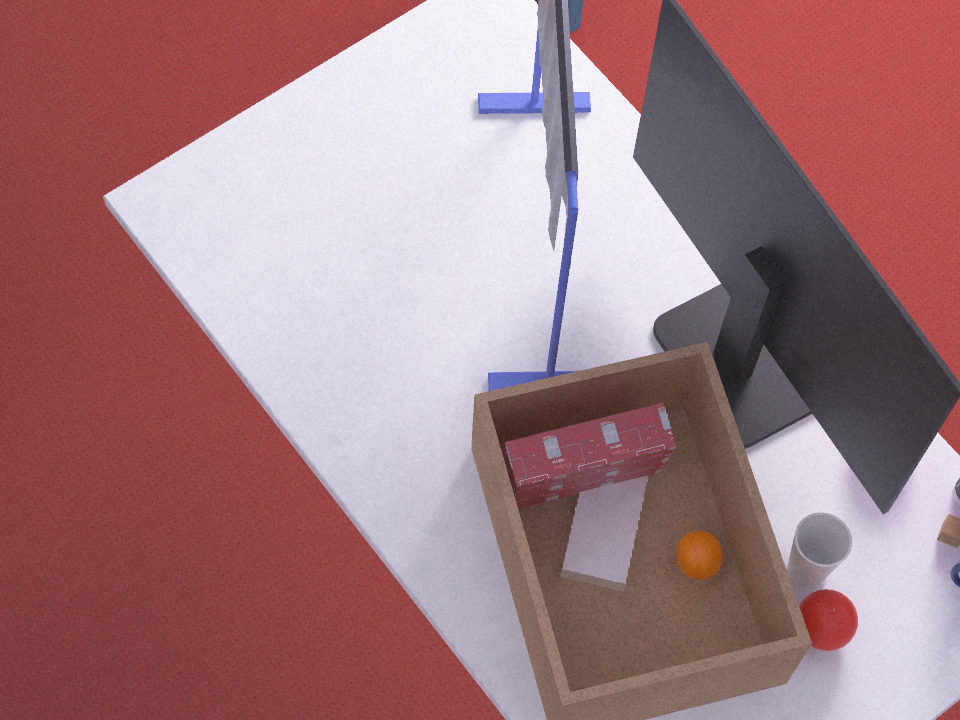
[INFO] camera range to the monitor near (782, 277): 2.2 metres.
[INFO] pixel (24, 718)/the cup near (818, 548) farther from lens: Pixel (24, 718).
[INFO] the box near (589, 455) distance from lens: 2.2 metres.
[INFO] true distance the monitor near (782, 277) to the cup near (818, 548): 0.4 metres.
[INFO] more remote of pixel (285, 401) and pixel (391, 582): Pixel (391, 582).
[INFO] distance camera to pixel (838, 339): 2.2 metres.
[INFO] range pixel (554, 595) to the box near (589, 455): 0.2 metres.
